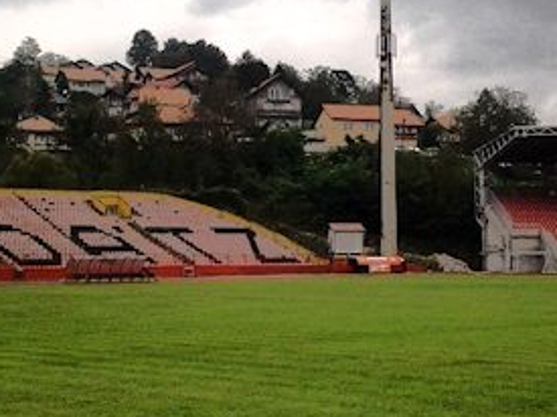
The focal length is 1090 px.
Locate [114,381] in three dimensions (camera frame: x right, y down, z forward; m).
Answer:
(-2.03, 2.14, 13.94)

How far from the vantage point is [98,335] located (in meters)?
21.1

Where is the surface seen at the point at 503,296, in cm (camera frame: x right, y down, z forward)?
(718, 282, 3475)

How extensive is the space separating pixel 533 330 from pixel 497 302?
34.8 feet

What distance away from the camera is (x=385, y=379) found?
1371 centimetres

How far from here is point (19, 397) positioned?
12628mm

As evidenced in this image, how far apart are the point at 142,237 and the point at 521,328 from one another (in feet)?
146

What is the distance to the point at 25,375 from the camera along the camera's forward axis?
14765mm

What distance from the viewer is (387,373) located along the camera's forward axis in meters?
14.3

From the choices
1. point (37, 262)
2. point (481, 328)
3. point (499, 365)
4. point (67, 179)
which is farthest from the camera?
point (67, 179)

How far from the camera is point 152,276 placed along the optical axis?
52540 mm

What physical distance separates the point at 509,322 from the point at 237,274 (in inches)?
1510

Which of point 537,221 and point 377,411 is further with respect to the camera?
point 537,221

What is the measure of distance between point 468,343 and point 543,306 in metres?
11.1

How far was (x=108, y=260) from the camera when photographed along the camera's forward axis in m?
54.0

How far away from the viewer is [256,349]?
58.4ft

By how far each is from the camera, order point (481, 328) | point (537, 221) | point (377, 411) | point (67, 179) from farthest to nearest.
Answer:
1. point (67, 179)
2. point (537, 221)
3. point (481, 328)
4. point (377, 411)

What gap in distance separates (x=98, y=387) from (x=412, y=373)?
3969 mm

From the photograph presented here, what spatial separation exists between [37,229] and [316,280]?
1771cm

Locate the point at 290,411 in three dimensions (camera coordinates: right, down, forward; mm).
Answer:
(131, 2056, 11253)

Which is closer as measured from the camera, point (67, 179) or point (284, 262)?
point (284, 262)

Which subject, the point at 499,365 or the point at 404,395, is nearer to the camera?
the point at 404,395

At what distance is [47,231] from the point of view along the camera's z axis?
61360mm
